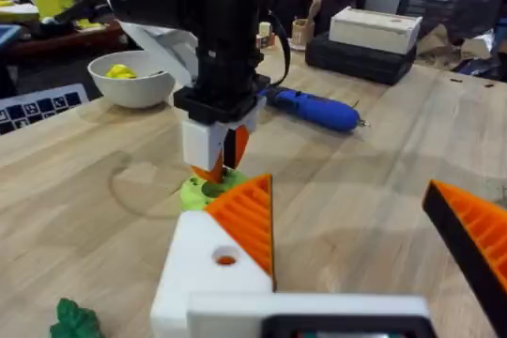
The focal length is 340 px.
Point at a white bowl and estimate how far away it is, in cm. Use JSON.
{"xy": [131, 80], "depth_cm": 55.0}
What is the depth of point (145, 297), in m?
0.319
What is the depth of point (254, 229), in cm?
15.5
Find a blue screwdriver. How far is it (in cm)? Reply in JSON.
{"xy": [314, 107], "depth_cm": 58.5}
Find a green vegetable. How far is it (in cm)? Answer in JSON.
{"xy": [72, 322], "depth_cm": 26.8}
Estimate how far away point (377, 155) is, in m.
0.532
